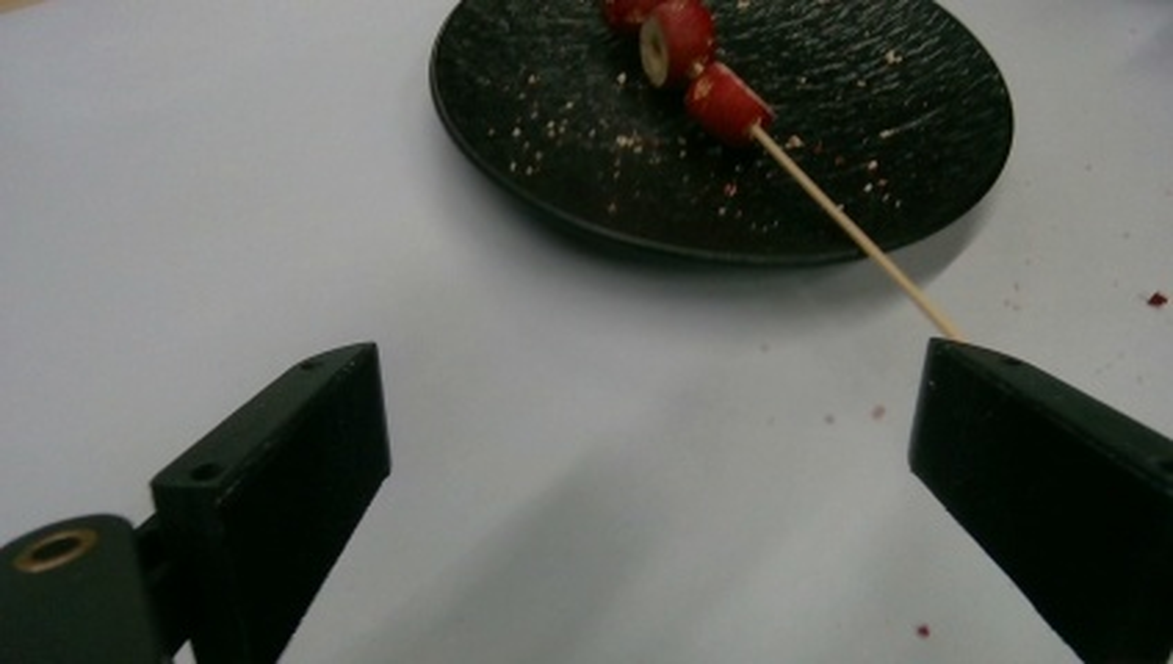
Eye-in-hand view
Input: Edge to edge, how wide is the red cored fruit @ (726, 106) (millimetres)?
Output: 25 millimeters
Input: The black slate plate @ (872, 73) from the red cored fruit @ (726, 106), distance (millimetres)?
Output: 83 millimeters
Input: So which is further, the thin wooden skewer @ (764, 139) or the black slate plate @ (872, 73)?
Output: the black slate plate
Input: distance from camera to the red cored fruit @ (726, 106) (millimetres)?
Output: 198 millimeters
